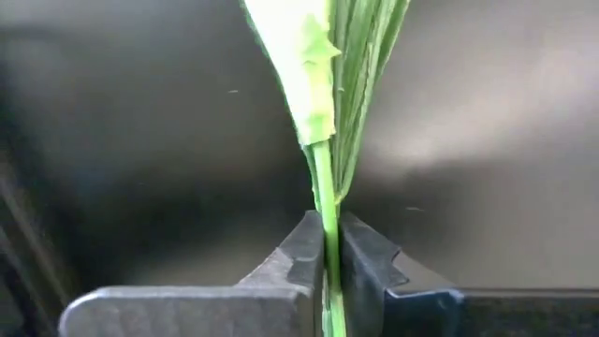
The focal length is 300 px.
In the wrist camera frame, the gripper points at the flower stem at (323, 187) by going up.
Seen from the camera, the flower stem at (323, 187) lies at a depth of eight centimetres.
